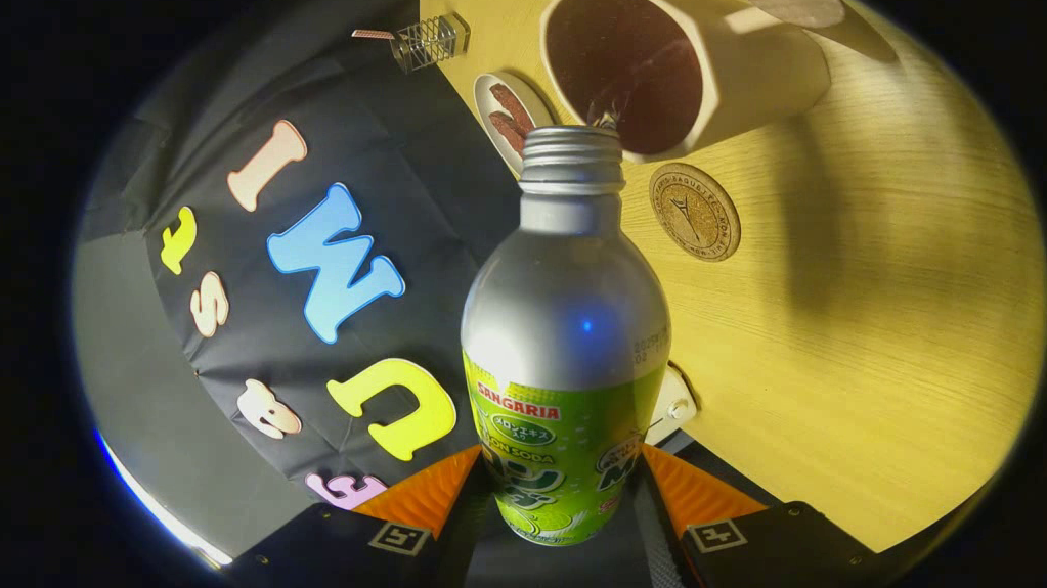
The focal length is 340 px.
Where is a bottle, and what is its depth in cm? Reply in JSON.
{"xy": [567, 315], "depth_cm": 7.8}
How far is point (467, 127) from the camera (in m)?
0.614
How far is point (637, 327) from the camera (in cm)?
8.3
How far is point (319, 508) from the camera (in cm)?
6.6
